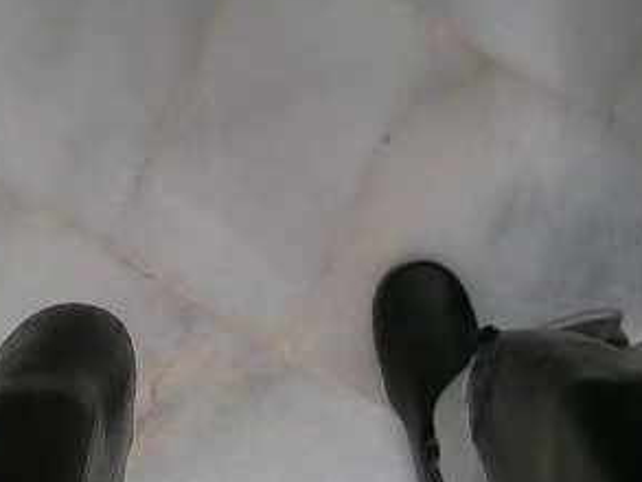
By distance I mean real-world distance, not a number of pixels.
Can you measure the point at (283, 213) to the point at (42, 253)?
About 18.0 centimetres.

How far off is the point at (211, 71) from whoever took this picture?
It's 64.4 centimetres away.

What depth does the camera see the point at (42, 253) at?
64.3 centimetres or so.

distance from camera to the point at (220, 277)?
Looks like 64.7 centimetres.

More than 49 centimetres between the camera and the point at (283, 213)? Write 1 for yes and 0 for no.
1

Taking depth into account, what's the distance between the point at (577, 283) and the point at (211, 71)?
Somewhere around 30.1 centimetres.

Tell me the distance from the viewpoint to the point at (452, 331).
61.8 centimetres.

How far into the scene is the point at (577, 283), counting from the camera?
Its depth is about 65.3 centimetres.

